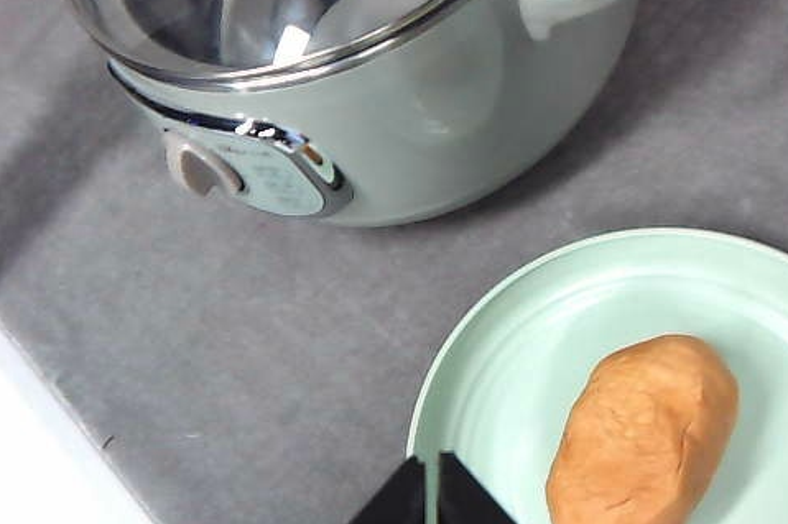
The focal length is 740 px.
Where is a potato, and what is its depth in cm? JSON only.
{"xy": [653, 414], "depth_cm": 26.2}
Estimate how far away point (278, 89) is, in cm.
27.0
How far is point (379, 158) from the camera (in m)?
0.30
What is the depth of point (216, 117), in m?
0.29
